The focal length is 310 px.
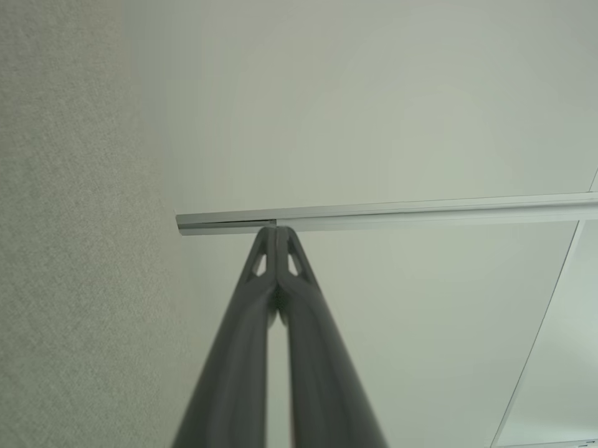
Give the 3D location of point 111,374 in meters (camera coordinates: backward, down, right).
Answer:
(-0.239, 0.121, -0.151)

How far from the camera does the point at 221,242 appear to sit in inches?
31.06

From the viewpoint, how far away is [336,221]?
72.5 cm

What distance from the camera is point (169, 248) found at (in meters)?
0.37

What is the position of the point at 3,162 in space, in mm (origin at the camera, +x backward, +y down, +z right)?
(-156, -34, -163)

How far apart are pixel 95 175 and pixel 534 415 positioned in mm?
1357

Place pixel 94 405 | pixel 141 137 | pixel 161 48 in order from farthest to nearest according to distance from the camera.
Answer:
pixel 161 48 > pixel 141 137 > pixel 94 405

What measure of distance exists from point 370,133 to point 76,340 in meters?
0.62

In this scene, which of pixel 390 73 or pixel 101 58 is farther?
pixel 390 73

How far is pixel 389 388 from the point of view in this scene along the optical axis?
0.93m

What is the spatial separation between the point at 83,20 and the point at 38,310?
0.754 feet

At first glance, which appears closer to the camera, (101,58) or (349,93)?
(101,58)

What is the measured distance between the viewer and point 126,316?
10.45 inches

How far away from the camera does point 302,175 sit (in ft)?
2.33

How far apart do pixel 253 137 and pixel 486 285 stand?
2.201 feet

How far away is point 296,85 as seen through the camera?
0.62 m

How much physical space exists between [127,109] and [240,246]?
0.53m

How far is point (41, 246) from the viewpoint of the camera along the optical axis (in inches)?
7.06

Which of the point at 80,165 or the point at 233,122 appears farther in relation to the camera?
the point at 233,122

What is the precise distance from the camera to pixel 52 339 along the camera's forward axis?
18.5cm

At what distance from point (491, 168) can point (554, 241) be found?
23.4cm

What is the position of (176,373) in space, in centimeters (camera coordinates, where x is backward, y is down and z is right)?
(-36.4, 18.0, -14.7)

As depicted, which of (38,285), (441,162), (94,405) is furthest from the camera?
(441,162)
